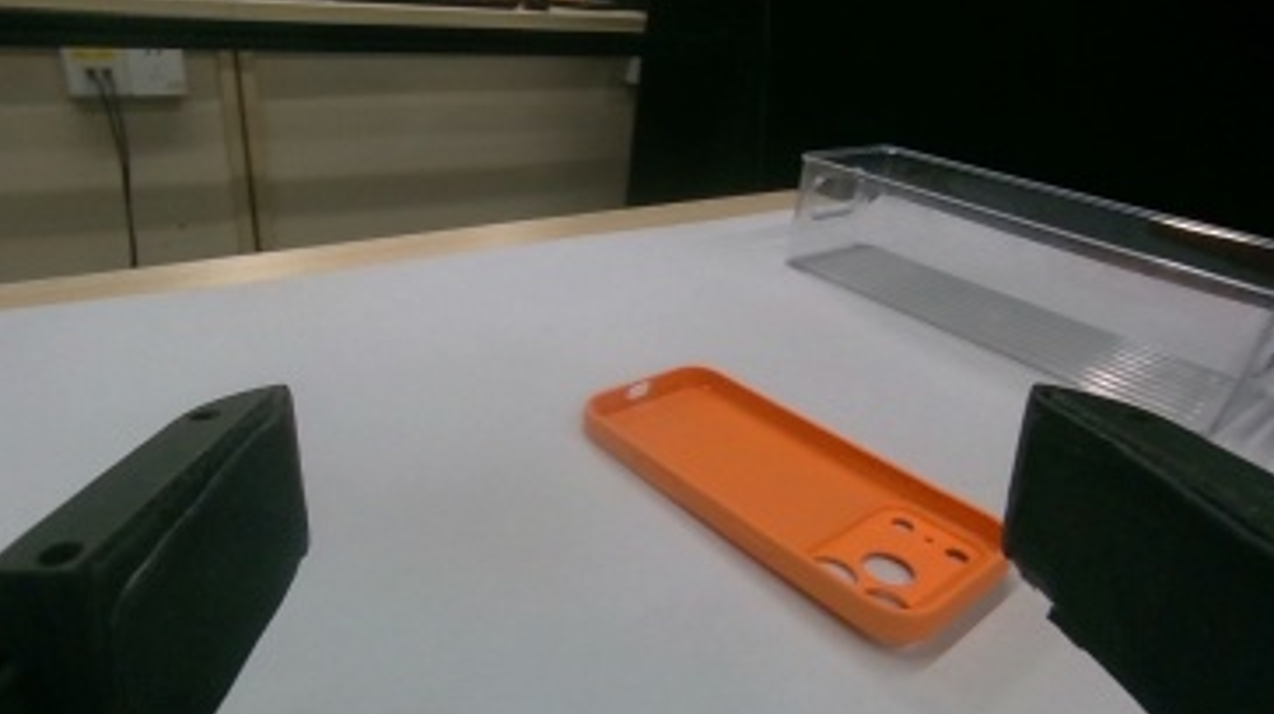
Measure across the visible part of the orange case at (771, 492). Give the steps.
Physical size: about 15.4 cm
Edges: (592, 399), (970, 597)
Apparent size = sqrt((970 - 592)^2 + (597 - 399)^2) = 427 px
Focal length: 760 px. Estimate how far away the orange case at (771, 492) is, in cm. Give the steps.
Depth = focal length * physical size / apparent size = 760 * 15.4 / 427 = 27.4 cm
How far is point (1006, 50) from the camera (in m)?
0.981
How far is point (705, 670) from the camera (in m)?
0.211
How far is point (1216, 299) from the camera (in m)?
0.328
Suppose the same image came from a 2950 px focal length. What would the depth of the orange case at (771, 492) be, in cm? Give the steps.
Depth = focal length * physical size / apparent size = 2950 * 15.4 / 427 = 106.4 cm
